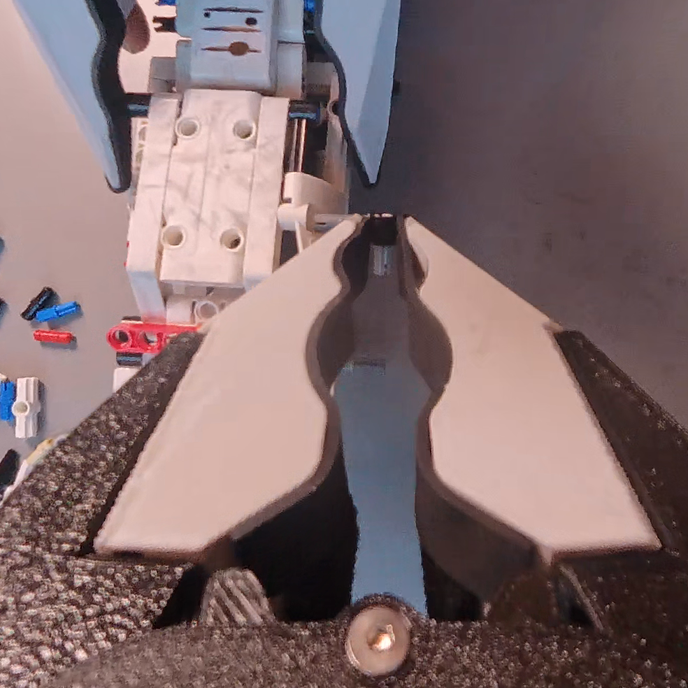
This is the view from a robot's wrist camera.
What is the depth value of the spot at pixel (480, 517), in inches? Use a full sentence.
From where the picture was taken, the spot at pixel (480, 517) is about 2.7 in away.
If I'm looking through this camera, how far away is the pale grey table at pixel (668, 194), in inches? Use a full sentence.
The camera sees the pale grey table at pixel (668, 194) at a depth of 8.6 in.
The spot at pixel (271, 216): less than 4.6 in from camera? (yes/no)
no
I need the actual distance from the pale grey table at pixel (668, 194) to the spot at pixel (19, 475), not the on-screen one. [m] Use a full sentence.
The distance from the pale grey table at pixel (668, 194) to the spot at pixel (19, 475) is 0.295 m.
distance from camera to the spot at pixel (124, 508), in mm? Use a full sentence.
Looking through the camera, the spot at pixel (124, 508) is about 73 mm away.
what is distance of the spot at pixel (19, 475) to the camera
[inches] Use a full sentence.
In this image, the depth of the spot at pixel (19, 475) is roughly 10.1 in.
